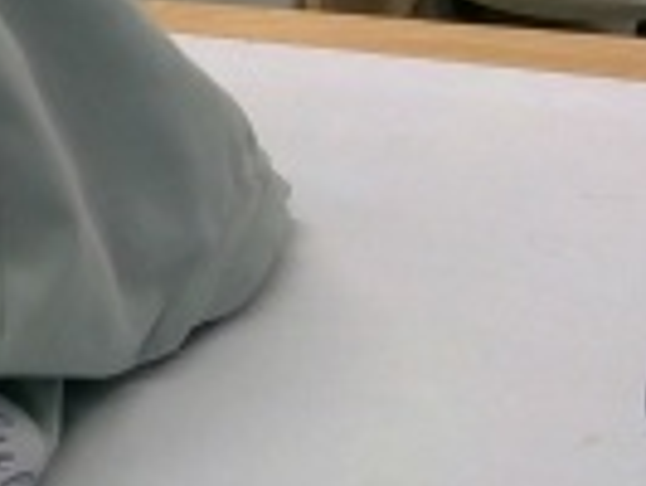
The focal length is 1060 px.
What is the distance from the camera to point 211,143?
29.5 cm

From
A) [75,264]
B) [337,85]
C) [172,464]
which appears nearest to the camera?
[75,264]

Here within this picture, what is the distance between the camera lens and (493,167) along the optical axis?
0.414 metres

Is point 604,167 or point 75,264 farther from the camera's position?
point 604,167

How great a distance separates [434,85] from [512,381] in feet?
0.636

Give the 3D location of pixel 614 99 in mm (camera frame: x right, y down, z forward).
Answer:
(111, -58, 459)

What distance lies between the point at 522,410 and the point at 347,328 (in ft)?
0.182

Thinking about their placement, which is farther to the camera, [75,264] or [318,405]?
[318,405]

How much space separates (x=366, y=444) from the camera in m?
0.291

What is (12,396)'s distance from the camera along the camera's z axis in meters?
0.274

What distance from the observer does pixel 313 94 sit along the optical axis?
1.545ft

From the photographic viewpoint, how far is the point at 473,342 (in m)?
0.328

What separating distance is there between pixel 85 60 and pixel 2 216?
0.047 meters

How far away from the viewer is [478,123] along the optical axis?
1.456 feet

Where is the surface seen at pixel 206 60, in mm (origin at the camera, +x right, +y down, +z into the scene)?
(-56, -87, 505)

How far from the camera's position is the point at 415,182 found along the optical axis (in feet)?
1.330

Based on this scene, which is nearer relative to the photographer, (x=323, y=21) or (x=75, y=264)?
(x=75, y=264)

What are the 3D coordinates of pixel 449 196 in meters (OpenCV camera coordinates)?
(0.042, -0.017, 0.396)

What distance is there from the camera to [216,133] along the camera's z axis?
296 mm

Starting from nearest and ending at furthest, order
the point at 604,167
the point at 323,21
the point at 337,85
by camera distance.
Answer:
the point at 604,167 < the point at 337,85 < the point at 323,21

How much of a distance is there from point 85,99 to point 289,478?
0.109 metres

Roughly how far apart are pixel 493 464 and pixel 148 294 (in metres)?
0.096
